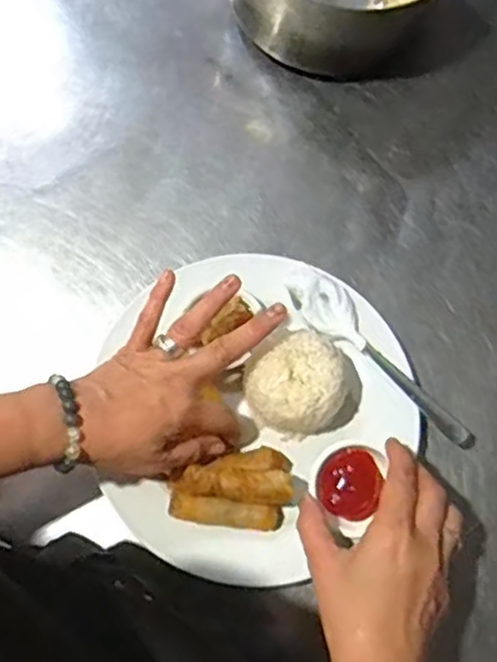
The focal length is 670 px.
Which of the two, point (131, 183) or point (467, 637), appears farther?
point (131, 183)

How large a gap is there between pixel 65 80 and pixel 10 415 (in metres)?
0.37

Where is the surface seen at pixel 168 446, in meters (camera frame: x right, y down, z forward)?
(-0.057, 0.082, 0.475)

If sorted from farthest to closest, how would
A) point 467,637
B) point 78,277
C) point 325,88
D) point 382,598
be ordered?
point 325,88 > point 78,277 > point 467,637 > point 382,598

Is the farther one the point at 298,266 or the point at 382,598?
the point at 298,266

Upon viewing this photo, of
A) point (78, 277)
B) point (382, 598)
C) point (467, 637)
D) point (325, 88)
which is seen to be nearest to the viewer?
point (382, 598)

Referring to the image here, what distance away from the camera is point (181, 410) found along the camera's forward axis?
466mm

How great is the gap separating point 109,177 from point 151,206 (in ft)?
0.16

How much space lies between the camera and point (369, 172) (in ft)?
2.06

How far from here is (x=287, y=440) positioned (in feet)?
1.79

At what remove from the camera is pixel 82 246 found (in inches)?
23.40

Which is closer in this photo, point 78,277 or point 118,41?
point 78,277

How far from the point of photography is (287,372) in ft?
1.65

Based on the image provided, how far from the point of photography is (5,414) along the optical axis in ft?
1.36

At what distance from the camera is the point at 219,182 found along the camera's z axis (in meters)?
0.62

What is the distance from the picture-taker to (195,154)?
62.3 centimetres

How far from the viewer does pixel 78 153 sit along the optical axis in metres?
0.61

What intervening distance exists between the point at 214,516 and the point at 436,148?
1.281ft

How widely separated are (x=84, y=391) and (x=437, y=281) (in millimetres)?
332

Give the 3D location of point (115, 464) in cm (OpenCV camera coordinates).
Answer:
(-9.1, 9.2, 45.7)

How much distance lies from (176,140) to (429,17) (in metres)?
0.28

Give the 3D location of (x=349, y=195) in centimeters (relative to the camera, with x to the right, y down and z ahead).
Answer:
(9.3, -12.5, 62.3)

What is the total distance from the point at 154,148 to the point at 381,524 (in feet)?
1.27
